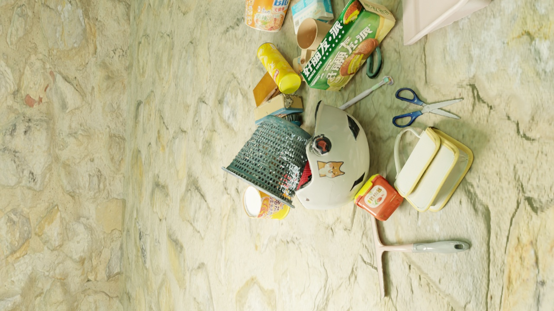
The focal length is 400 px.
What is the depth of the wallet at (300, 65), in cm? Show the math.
Edges: (314, 50), (301, 80)
Actual span across the line of sight ≈ 9.8 cm
Apparent span = √((314 − 301)² + (80 − 50)²) = 33 px
Distance = focal length × actual span / apparent span = 400 × 9.8 / 33 = 118.8 cm
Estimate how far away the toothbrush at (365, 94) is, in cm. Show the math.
Edges: (339, 107), (392, 79)
Actual span across the line of sight ≈ 15.8 cm
Apparent span = √((392 − 339)² + (107 − 79)²) = 60 px
Distance = focal length × actual span / apparent span = 400 × 15.8 / 60 = 105.3 cm
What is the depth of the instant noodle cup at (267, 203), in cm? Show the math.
Edges: (243, 193), (286, 216)
Actual span across the line of sight ≈ 15.9 cm
Apparent span = √((286 − 243)² + (216 − 193)²) = 49 px
Distance = focal length × actual span / apparent span = 400 × 15.9 / 49 = 129.8 cm
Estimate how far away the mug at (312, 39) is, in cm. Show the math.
Edges: (329, 24), (301, 66)
Actual span across the line of sight ≈ 14.1 cm
Apparent span = √((329 − 301)² + (66 − 24)²) = 50 px
Distance = focal length × actual span / apparent span = 400 × 14.1 / 50 = 112.8 cm
